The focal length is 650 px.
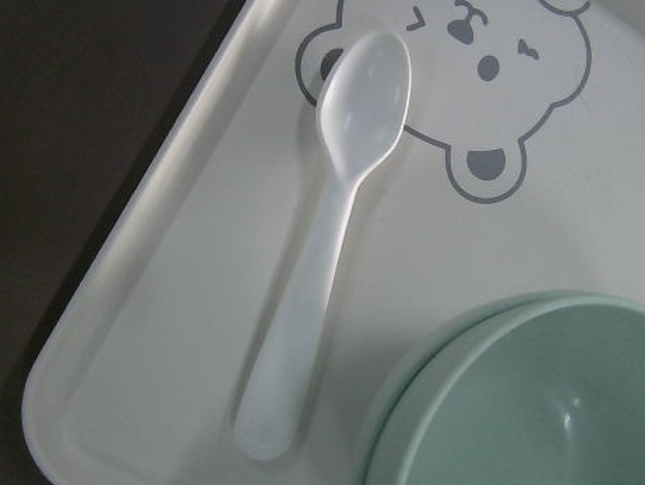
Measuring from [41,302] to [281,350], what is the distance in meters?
0.083

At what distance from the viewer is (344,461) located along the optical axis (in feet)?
0.813

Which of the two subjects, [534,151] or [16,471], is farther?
[534,151]

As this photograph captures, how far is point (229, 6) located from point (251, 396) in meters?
0.142

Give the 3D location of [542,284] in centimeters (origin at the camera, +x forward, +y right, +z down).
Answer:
(26.1, 9.0, 1.7)

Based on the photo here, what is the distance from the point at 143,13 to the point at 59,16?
2.8 centimetres

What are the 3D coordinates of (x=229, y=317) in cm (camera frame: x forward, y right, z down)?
(23.9, -3.3, 2.7)

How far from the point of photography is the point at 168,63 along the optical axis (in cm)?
23.5

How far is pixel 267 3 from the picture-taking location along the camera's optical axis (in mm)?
235

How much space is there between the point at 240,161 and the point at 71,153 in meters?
0.057

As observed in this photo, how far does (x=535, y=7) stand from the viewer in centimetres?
25.8

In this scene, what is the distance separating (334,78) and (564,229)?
0.114 meters

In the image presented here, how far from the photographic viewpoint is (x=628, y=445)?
0.232 m

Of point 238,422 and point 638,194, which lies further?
point 638,194

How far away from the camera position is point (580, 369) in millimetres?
232

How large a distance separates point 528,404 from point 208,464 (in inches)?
4.67

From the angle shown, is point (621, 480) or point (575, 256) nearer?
point (621, 480)

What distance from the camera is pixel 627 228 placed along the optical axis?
10.55 inches

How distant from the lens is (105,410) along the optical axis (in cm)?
23.3

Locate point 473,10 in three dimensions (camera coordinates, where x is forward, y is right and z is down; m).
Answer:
(0.254, 0.061, -0.093)

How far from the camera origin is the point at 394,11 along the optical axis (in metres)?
0.248
